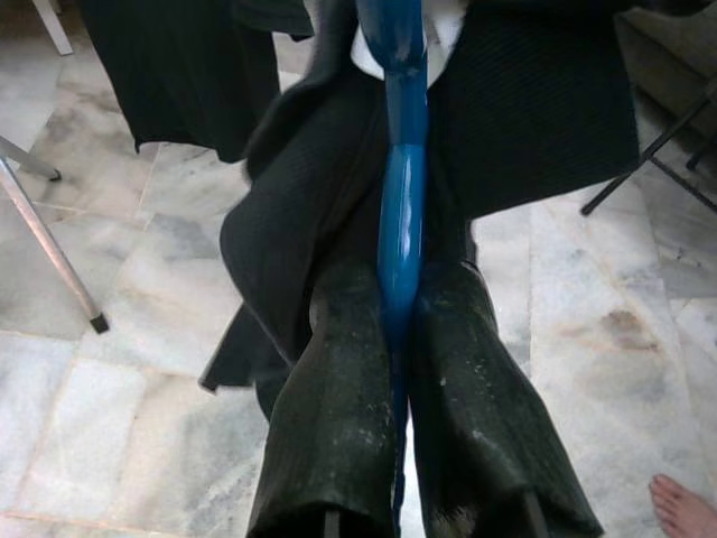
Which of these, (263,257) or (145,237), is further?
(145,237)

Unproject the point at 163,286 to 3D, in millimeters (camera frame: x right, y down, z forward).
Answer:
(-390, 26, 889)

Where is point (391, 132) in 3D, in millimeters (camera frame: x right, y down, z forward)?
(7, -29, 94)

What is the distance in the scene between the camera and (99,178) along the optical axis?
1006mm

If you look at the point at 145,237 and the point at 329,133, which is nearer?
the point at 329,133

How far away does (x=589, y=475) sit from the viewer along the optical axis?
78.2 centimetres

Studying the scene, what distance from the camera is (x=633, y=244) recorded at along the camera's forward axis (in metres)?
1.06

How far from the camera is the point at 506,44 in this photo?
97 mm

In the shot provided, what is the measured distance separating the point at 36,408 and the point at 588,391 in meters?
1.00

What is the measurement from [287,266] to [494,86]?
0.07 m

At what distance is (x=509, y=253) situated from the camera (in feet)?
3.32

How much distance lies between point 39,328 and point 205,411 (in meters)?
0.36

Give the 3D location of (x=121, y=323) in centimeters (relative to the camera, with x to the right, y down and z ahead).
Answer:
(-45.1, 9.5, 84.9)

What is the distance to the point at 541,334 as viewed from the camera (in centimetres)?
91.4

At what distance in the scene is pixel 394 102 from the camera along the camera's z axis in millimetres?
90

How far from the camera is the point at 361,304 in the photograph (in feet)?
0.25

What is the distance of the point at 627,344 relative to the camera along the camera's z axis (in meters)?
0.92

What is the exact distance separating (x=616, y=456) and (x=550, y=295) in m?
0.33

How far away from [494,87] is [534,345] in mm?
882

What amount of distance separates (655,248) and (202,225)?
3.416ft

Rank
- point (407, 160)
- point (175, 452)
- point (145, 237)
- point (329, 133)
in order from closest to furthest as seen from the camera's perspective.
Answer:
point (407, 160), point (329, 133), point (175, 452), point (145, 237)

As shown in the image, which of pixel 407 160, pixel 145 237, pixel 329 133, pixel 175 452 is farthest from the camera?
pixel 145 237

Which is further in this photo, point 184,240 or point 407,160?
point 184,240
